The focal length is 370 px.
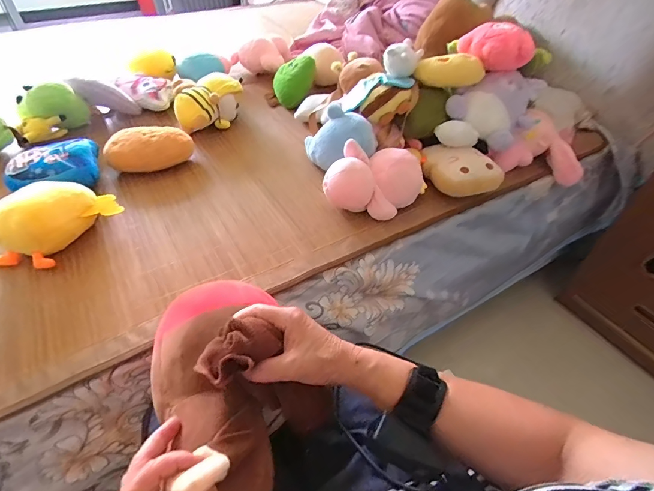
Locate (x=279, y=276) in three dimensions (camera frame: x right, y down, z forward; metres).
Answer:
(-0.089, 0.057, 0.686)

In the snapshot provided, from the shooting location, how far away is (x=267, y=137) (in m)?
1.04

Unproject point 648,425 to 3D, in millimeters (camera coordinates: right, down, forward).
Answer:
(1148, 644, 1339)

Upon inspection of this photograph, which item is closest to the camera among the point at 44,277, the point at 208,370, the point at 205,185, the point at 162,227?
the point at 208,370

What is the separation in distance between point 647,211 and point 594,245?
16.2cm

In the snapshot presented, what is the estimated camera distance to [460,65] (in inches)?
33.07

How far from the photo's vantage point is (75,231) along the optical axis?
2.272ft

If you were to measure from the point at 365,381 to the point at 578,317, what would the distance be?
1215 mm

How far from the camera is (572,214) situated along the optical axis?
1.07 meters

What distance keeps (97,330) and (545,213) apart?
1.03m

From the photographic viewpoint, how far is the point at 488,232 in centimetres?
90.7

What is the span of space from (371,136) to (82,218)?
62.2 centimetres

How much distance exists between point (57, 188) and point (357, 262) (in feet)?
1.92

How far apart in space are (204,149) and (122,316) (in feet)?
1.72

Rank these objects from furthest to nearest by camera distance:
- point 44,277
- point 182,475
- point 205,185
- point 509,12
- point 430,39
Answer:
point 509,12 > point 430,39 > point 205,185 > point 44,277 > point 182,475

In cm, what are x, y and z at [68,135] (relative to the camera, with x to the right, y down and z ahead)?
(-71.2, -30.2, 101.2)

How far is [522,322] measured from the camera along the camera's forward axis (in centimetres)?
142.8

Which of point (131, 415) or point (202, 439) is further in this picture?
point (131, 415)

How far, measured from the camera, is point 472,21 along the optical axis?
1.04 meters

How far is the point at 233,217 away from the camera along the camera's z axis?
80.1cm

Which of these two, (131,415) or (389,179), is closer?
(131,415)

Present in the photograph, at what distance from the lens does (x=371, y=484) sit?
0.40 meters

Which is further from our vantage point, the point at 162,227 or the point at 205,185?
the point at 205,185
